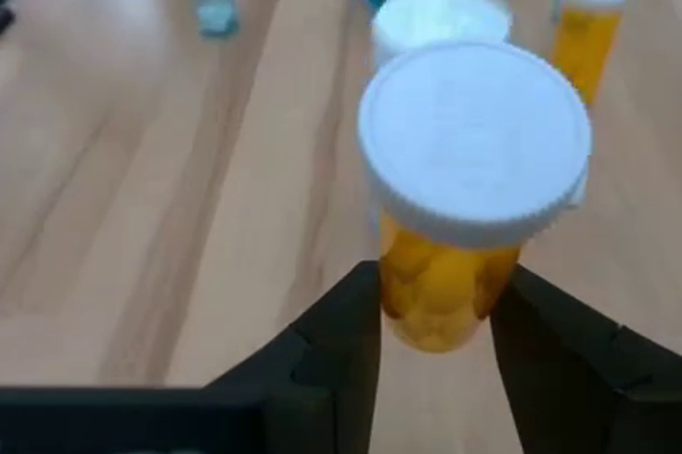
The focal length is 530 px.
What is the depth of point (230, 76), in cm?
27.6
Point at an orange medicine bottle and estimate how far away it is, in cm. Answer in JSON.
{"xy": [474, 130], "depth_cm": 6.6}
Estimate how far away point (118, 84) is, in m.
0.277
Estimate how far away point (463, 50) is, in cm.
7.2
